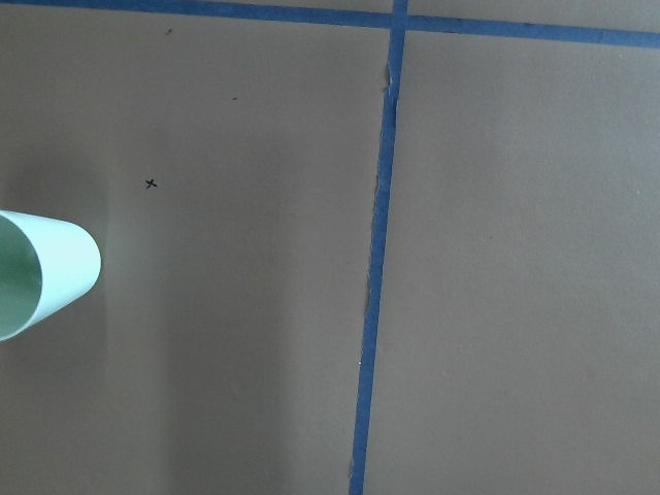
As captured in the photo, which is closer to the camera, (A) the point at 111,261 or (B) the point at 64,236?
(B) the point at 64,236

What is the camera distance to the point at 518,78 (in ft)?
1.078

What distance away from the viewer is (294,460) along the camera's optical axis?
352 mm

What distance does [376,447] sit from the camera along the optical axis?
350 millimetres

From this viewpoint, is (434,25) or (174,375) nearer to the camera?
(434,25)

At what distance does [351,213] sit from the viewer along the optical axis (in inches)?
13.31

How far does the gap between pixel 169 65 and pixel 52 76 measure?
85 millimetres

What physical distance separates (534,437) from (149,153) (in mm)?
345

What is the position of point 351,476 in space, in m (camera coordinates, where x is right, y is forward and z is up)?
(0.015, 0.352, -0.171)

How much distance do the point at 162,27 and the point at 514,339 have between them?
33.2 centimetres

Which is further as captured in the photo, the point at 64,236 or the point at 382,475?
the point at 382,475

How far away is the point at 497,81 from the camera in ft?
1.080

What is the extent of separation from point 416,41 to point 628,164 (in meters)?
0.170

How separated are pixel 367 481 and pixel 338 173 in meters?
0.226

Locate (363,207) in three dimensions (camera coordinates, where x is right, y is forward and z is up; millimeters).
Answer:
(23, 338, 27)

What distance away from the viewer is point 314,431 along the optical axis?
35.0cm

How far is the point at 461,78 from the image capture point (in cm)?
33.0

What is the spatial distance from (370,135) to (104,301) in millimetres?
226

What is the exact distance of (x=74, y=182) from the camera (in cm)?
34.1

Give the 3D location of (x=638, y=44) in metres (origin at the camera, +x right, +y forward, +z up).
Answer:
(0.211, 0.325, 0.138)

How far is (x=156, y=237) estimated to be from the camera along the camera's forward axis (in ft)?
1.125
